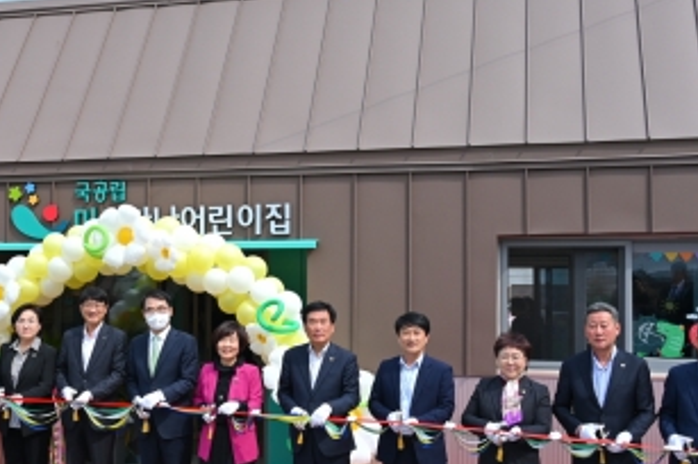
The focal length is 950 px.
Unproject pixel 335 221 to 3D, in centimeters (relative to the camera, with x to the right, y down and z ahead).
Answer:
(-10, -7, 692)

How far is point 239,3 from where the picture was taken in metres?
8.43

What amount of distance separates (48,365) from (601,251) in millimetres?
3826

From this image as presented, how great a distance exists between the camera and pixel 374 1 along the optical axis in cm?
817

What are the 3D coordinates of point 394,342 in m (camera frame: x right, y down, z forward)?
(0.31, 0.78, 6.78)

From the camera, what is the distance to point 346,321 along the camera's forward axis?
6.86 meters

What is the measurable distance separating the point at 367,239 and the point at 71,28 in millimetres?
3696

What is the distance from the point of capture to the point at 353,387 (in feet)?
18.3

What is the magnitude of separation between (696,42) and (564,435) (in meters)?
3.49

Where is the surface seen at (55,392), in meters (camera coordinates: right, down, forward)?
(-1.93, 1.05, 6.09)

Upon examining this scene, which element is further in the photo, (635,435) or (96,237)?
(96,237)

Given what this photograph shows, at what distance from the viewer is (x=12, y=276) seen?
659 cm

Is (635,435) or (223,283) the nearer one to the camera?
(635,435)

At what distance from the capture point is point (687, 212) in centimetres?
652

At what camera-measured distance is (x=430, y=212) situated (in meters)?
6.80

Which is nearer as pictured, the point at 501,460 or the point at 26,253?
the point at 501,460

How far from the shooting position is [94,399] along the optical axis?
581 cm

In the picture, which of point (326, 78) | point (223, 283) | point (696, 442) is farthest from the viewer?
point (326, 78)

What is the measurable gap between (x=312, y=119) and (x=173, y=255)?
169 centimetres

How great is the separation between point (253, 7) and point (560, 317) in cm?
376

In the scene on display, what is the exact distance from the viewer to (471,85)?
7.28 m

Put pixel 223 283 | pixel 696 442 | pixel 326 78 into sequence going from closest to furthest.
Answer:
pixel 696 442, pixel 223 283, pixel 326 78

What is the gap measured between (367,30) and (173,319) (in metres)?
2.83
